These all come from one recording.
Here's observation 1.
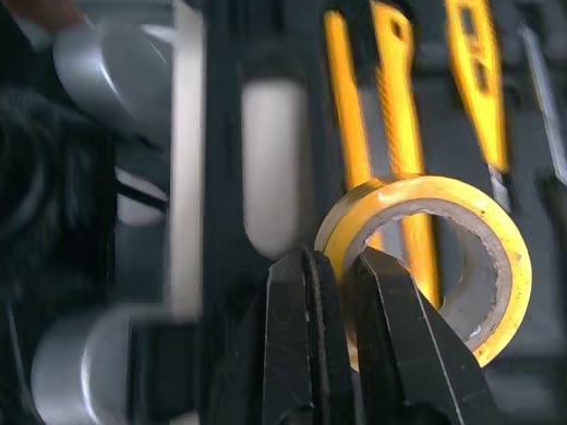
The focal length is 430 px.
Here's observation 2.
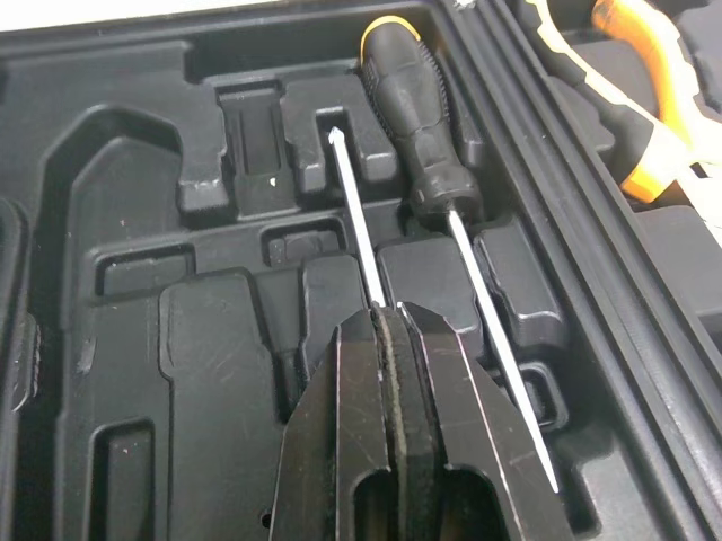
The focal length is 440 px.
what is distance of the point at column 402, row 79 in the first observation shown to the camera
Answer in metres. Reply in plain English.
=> The picture puts the point at column 402, row 79 in the first observation shown at a depth of 0.17 meters.
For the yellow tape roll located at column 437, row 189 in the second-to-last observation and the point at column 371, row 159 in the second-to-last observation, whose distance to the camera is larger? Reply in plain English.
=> Comparing the point at column 371, row 159 in the second-to-last observation and the yellow tape roll located at column 437, row 189 in the second-to-last observation, the more distant object is the point at column 371, row 159 in the second-to-last observation.
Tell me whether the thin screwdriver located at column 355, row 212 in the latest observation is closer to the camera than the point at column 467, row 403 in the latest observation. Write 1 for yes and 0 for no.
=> 0
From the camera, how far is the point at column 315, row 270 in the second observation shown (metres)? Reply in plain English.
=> The point at column 315, row 270 in the second observation shown is at a depth of 0.12 meters.
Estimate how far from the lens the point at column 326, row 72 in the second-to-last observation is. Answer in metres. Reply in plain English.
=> Along the camera's viewing axis, the point at column 326, row 72 in the second-to-last observation is 0.17 meters out.
